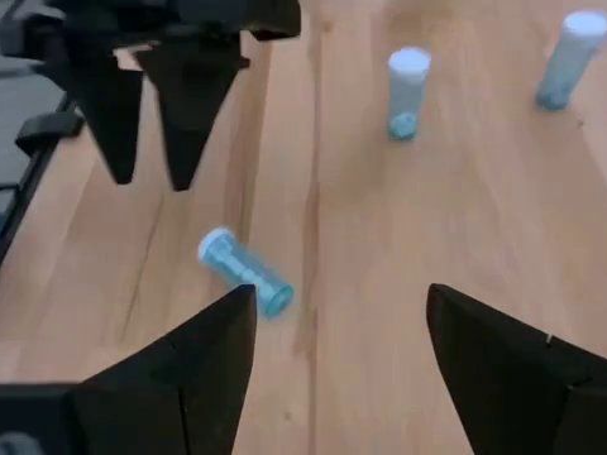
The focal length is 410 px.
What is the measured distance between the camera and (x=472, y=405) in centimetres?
8.3

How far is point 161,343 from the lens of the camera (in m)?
0.072

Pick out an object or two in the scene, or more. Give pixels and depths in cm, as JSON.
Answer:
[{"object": "tipped bottle", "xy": [245, 273], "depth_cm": 24.2}]

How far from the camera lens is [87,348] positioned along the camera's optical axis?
0.250 m

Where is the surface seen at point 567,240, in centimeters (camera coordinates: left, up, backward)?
(-15.9, -0.8, -24.7)

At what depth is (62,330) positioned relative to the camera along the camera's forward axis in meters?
0.258

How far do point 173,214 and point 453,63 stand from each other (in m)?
0.260

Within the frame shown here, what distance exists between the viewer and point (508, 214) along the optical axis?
262mm

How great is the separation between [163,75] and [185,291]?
13.2cm

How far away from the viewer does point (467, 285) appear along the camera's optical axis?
0.241m

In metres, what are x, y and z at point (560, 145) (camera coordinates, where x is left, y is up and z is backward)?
(-0.180, 0.057, -0.286)

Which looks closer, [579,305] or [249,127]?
[579,305]

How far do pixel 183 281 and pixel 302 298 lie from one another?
0.080 meters

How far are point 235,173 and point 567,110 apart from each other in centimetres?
25.0

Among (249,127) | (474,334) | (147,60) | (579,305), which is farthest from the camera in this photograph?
(249,127)

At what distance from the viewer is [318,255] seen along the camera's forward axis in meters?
0.264

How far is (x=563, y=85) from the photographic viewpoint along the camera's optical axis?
290 mm

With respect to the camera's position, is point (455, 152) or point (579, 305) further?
point (455, 152)
